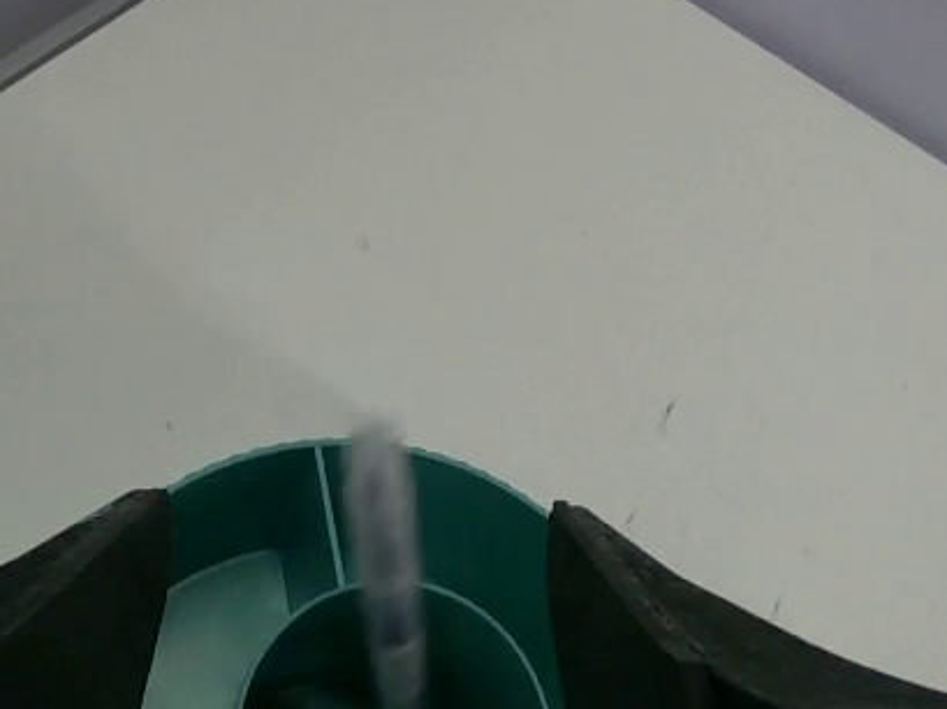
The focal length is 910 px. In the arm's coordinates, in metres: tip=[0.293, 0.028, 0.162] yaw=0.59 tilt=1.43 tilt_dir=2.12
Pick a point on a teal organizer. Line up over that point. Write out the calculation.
Teal organizer: pixel (459, 478)
Going straight down, the gripper lands at: (311, 594)
Error right in the image ≈ 0.039 m
Error up in the image ≈ 0.042 m
Image right, in the arm's axes = (cos(yaw), sin(yaw)) = (cos(0.59), sin(0.59)) = (0.831, 0.556)
Image up, in the arm's axes = (-sin(yaw), cos(yaw)) = (-0.556, 0.831)
Move = error right * image right + error up * image up = 0.039 * (0.831, 0.556) + 0.042 * (-0.556, 0.831) = (0.009, 0.057) m
Target = tip + move = (0.293, 0.028) + (0.009, 0.057) = (0.302, 0.085) m
Distance to move = sqrt(0.009^2 + 0.057^2) = 0.058 m
Lined up to begin with (within 0.02 m)? 0.058 >= 0.02, so no
